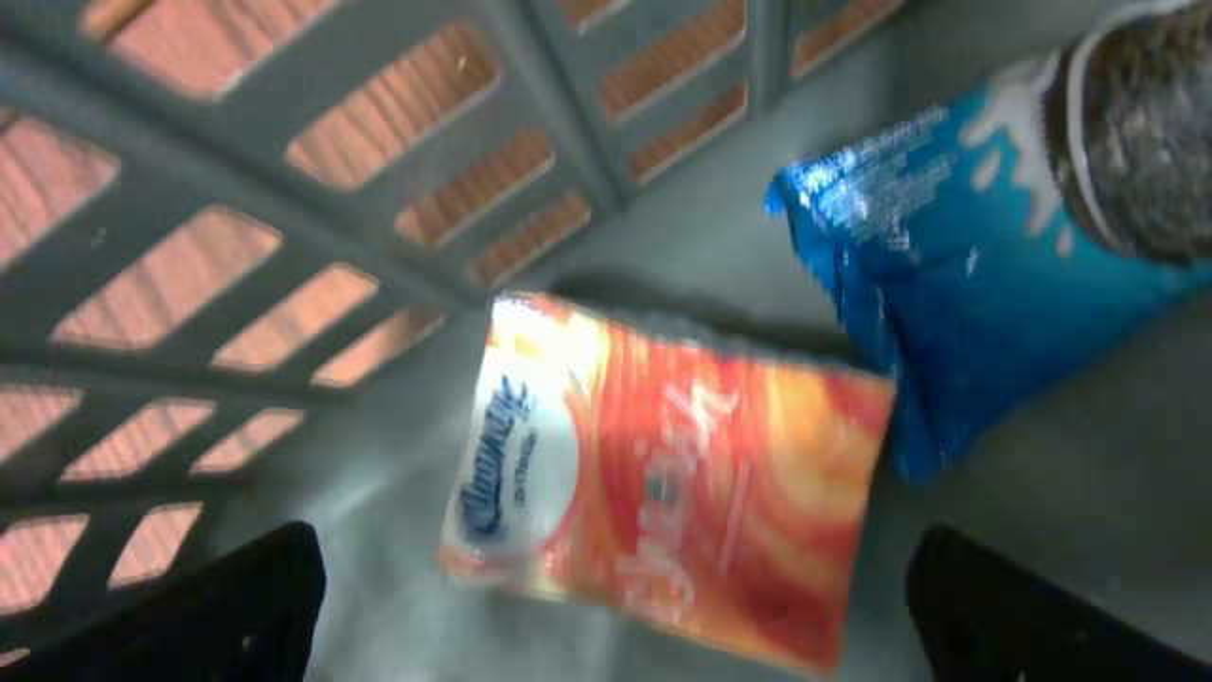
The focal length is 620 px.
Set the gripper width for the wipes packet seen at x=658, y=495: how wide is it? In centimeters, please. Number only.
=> 6.7
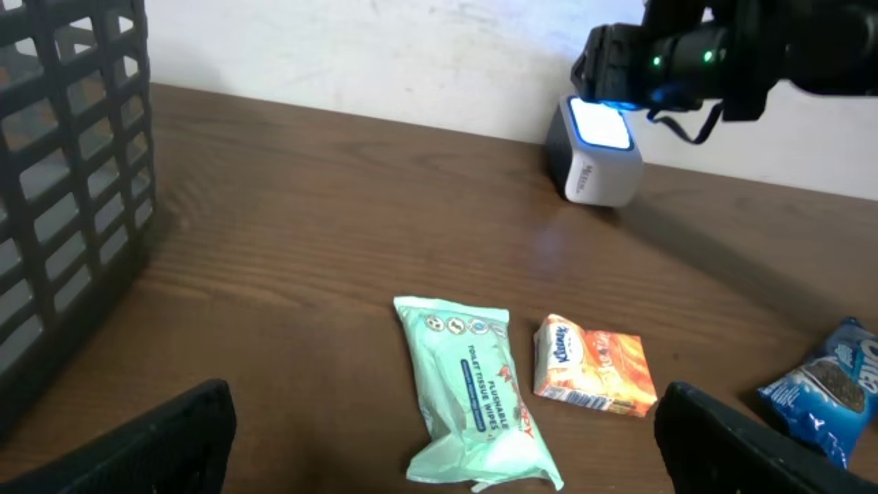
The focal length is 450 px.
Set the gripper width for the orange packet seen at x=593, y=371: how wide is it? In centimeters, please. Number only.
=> 5.3
